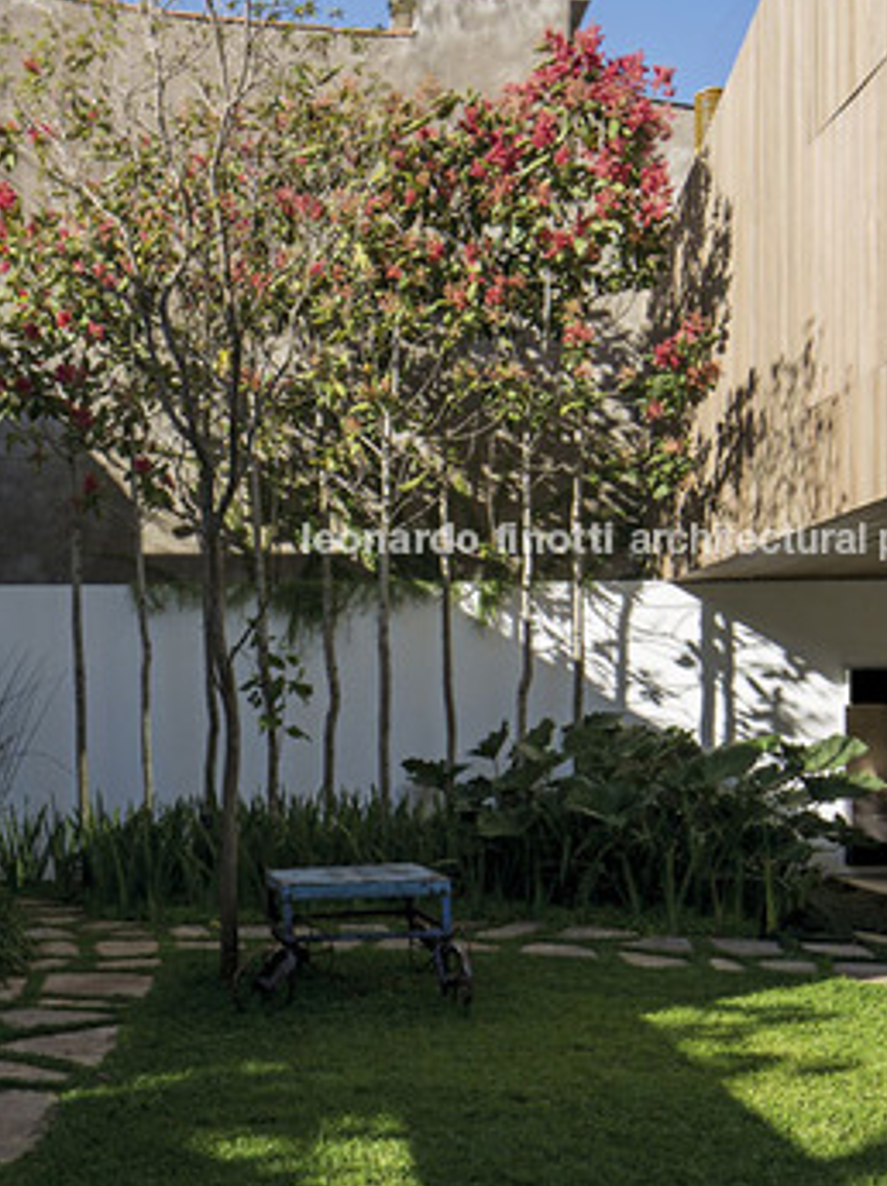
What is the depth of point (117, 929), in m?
9.289
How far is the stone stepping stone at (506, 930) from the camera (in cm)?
918.0
